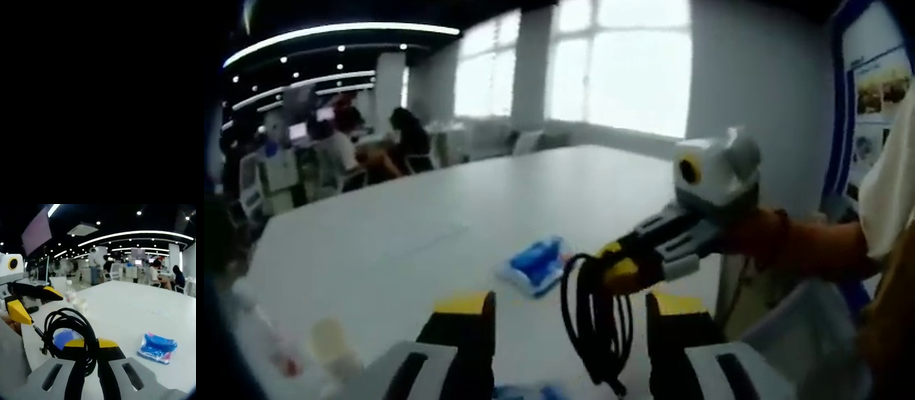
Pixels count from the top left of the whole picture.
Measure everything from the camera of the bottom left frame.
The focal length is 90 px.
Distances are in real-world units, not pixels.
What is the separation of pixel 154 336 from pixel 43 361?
1.242 feet

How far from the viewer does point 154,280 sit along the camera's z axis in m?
1.884

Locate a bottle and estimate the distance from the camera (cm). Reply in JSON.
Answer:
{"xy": [68, 292], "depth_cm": 42.8}

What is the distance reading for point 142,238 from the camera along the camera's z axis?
344.3cm

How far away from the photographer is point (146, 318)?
374 millimetres

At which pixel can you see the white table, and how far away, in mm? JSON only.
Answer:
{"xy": [154, 310], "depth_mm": 426}

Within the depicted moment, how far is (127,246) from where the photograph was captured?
434.0 centimetres

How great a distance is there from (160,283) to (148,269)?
1.888 ft

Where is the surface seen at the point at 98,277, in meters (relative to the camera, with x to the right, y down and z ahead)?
(0.033, -1.006, 3.439)

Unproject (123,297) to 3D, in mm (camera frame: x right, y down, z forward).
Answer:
(191, -34, 629)

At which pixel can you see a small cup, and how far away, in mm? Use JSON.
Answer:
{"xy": [79, 304], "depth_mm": 390}

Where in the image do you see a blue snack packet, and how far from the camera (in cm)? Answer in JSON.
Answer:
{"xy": [156, 347], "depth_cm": 20.0}

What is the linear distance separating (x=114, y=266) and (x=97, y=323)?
269.8 cm

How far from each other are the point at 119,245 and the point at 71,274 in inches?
136.23

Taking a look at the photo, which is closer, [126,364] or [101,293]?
[126,364]

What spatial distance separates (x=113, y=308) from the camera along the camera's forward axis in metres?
0.490

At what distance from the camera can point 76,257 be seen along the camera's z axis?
4450mm

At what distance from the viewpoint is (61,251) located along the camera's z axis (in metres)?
4.136

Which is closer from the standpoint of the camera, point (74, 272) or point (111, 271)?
point (111, 271)

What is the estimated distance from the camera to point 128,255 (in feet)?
14.725

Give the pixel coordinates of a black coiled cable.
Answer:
(66, 333)

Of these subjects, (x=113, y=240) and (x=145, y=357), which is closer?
(x=145, y=357)
